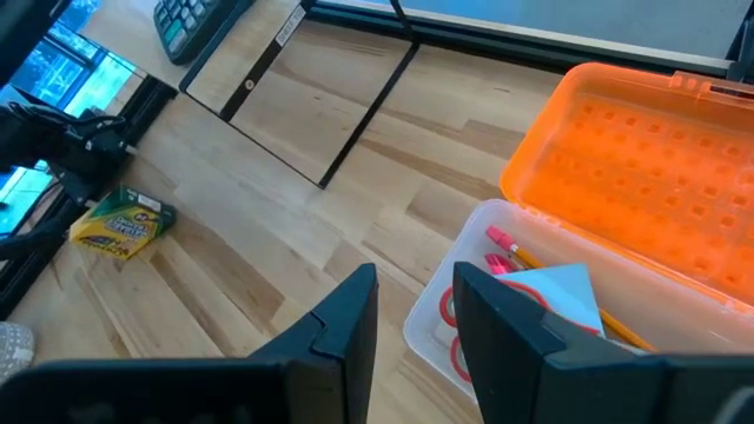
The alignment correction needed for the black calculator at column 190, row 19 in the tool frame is 18.9 cm to the left and 10.0 cm up.
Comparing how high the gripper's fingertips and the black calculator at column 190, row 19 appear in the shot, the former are lower.
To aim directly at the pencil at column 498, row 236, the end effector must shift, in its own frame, down.
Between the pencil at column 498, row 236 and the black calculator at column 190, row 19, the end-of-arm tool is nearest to the pencil.
